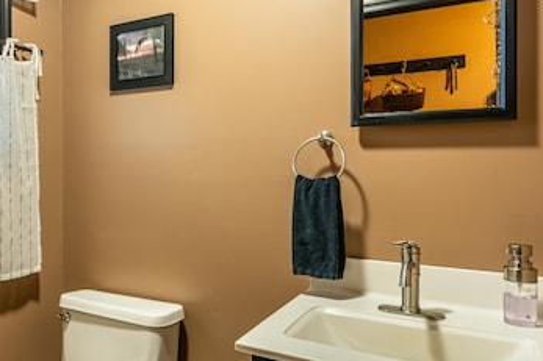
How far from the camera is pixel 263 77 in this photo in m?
1.61

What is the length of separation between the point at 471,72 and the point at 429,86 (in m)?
0.11

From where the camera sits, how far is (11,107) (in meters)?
1.68

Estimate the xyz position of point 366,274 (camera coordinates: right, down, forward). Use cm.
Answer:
(28, 29, 148)

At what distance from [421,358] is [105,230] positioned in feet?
4.20

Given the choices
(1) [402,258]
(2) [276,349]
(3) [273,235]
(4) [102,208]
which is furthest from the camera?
(4) [102,208]

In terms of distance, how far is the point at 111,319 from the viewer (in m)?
1.67

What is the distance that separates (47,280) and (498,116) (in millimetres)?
1803

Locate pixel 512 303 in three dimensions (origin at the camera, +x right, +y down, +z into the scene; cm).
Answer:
(59, 31, 128)

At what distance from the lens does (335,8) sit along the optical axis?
4.95 ft

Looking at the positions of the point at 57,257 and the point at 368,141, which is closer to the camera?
the point at 368,141

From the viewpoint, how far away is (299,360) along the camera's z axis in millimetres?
1031

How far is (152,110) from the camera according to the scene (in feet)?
5.88

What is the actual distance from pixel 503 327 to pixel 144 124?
4.42ft

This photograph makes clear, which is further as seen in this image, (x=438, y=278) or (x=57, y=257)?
(x=57, y=257)

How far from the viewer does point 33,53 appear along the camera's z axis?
5.86 feet

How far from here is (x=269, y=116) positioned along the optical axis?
1.60m

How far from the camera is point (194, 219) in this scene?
1723mm

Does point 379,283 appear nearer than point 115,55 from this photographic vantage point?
Yes

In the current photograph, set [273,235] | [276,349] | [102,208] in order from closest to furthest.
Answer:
[276,349]
[273,235]
[102,208]

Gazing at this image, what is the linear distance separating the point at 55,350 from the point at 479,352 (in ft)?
5.56

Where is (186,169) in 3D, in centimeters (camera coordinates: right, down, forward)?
(-33, -4, 173)

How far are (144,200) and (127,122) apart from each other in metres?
0.34
